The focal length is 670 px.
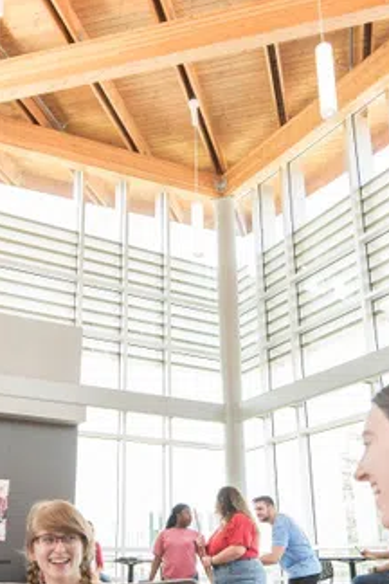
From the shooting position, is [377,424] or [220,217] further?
[220,217]

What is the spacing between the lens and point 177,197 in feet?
37.3

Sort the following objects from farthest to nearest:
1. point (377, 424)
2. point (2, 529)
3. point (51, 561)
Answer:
point (2, 529) > point (51, 561) > point (377, 424)

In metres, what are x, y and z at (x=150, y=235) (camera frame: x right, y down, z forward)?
(-0.73, -0.87, 11.00)

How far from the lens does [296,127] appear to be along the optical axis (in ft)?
32.7

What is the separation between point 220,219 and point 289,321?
2.37m

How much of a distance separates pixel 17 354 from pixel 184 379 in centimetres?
280

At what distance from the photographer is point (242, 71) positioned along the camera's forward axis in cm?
921

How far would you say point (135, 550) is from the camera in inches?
344

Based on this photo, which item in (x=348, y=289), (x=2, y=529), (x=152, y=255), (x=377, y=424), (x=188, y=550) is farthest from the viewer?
(x=152, y=255)

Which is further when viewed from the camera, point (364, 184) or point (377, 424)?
point (364, 184)

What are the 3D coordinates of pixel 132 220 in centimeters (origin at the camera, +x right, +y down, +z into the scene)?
(-101, -109, 1091)

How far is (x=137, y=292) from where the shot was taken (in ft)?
34.1

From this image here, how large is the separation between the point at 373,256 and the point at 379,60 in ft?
8.06

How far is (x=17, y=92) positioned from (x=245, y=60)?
2.95 m

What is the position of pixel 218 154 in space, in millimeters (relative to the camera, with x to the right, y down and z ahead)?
(368, -2122, 10946)

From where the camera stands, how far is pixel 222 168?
1127cm

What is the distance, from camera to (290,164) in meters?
10.4

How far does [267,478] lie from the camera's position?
9349mm

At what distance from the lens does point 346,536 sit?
7.95 m

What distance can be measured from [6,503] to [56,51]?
5.22m

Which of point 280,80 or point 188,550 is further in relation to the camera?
point 280,80

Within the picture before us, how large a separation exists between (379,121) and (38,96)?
4.62 metres
